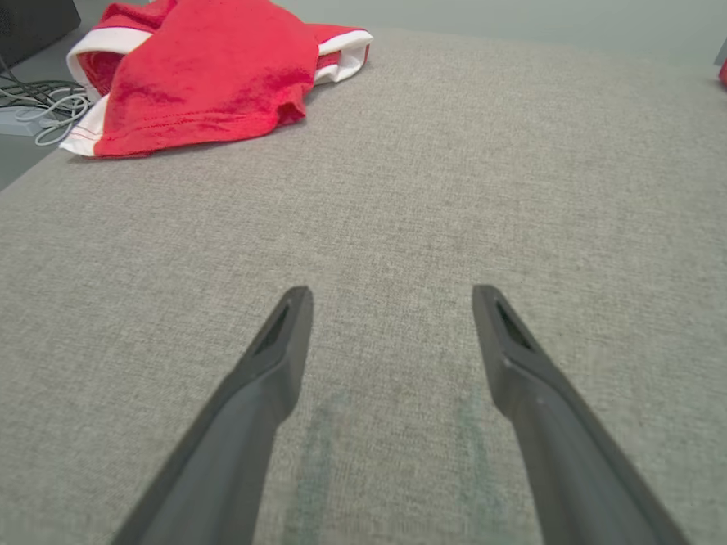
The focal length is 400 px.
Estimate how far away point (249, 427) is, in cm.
6.9
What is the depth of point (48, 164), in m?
0.235
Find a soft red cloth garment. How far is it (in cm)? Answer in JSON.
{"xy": [196, 65], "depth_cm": 23.9}
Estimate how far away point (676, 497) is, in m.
0.120
